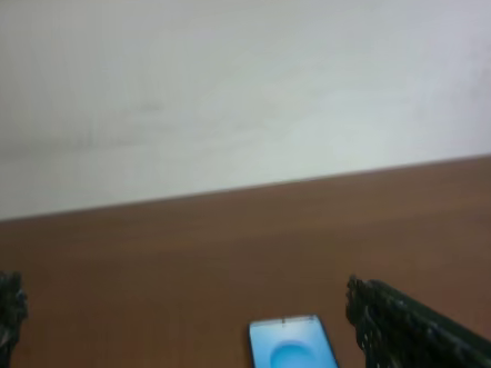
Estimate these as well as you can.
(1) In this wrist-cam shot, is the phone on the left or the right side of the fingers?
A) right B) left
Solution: A
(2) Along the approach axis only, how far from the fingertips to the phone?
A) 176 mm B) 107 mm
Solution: A
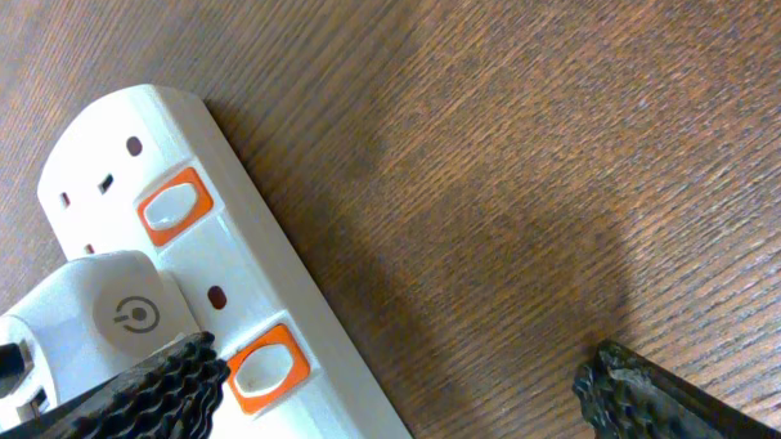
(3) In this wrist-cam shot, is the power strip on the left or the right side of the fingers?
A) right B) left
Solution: B
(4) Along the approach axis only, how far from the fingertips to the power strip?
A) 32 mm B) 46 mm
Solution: B
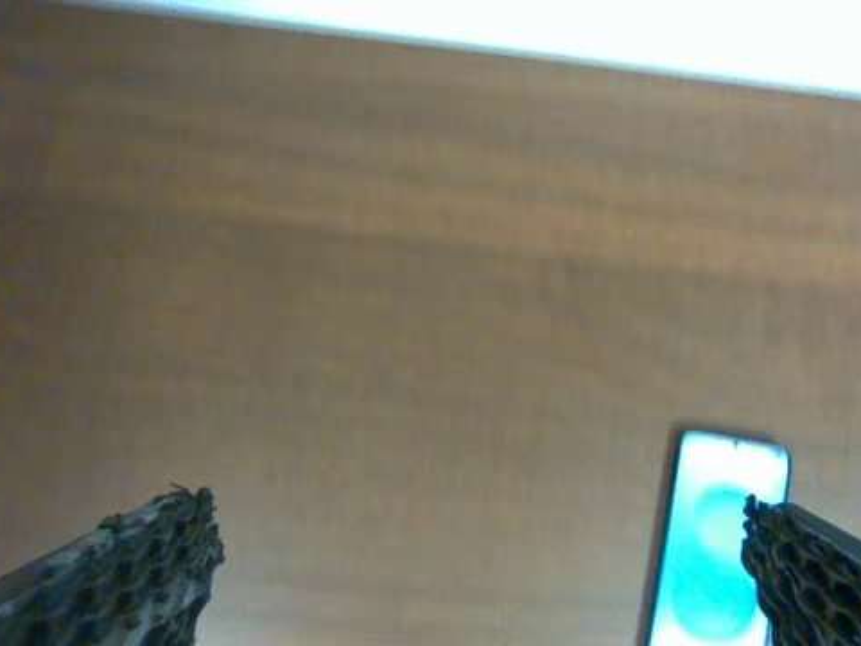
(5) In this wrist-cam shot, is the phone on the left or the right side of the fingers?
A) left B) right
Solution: B
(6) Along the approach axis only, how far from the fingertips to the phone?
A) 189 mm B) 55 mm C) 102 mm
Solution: A
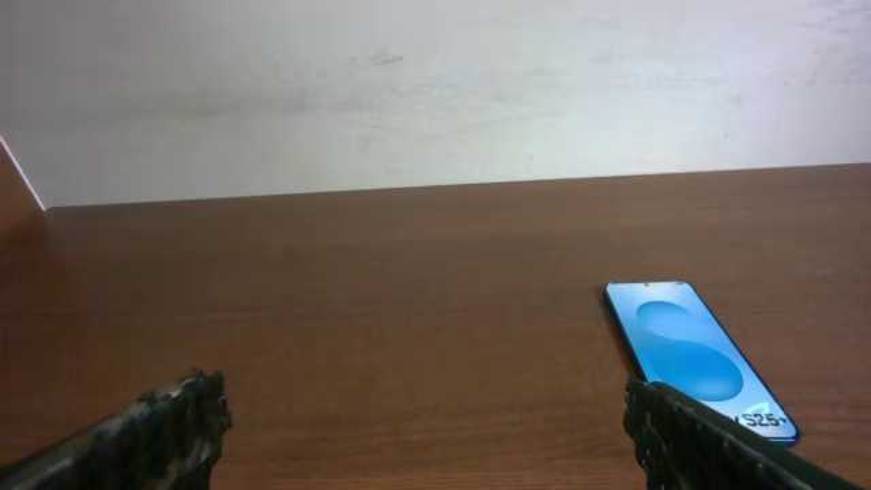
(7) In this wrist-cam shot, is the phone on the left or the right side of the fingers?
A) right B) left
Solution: A
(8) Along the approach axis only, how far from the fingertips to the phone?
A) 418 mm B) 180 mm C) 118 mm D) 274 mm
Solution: B
